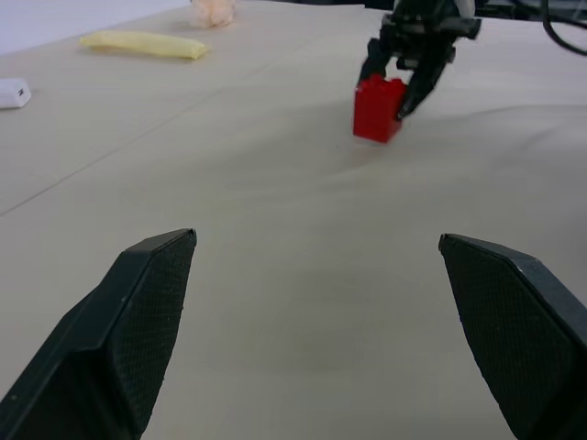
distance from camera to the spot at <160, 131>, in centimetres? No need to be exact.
34

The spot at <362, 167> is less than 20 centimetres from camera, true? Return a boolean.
False

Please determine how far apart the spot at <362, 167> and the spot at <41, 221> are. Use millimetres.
226

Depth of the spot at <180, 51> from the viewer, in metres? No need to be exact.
0.52

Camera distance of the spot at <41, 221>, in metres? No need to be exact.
0.24

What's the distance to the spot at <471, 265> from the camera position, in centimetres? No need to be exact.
8

